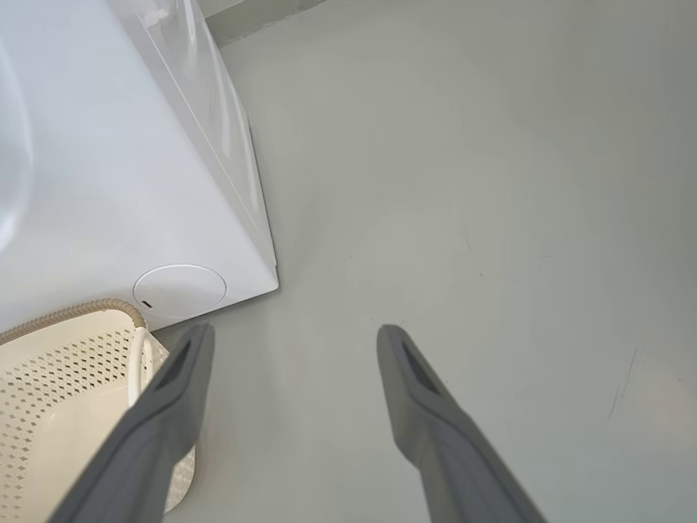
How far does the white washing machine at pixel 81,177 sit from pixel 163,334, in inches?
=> 10.7
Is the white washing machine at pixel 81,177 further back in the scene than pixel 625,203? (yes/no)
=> no
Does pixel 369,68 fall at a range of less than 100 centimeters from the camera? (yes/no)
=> yes
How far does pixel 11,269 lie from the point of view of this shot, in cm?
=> 36.2
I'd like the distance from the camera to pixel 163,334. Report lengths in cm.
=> 52.5
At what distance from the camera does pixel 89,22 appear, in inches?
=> 9.2
